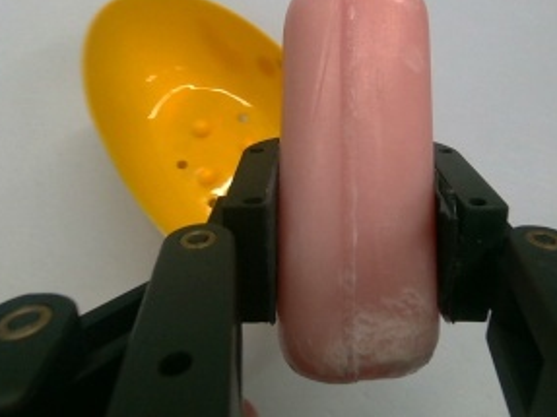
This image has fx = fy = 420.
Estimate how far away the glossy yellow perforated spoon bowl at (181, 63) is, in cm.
15.6
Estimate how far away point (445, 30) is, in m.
0.238
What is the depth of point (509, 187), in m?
0.215
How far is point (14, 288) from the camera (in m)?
0.165
